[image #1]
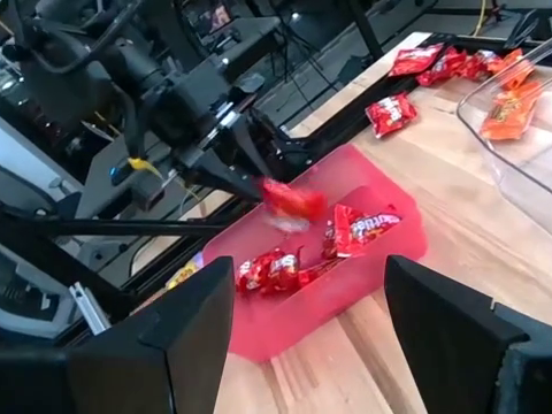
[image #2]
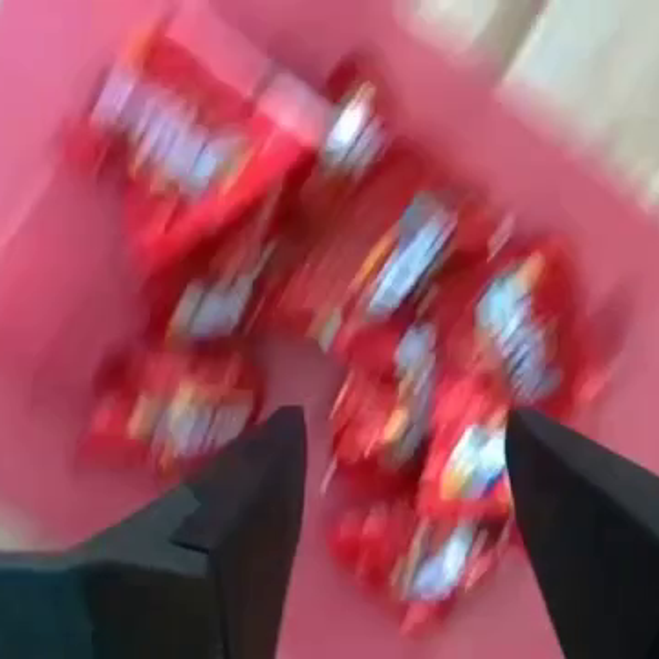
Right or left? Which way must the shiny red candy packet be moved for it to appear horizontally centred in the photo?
right

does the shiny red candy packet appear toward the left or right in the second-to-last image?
right

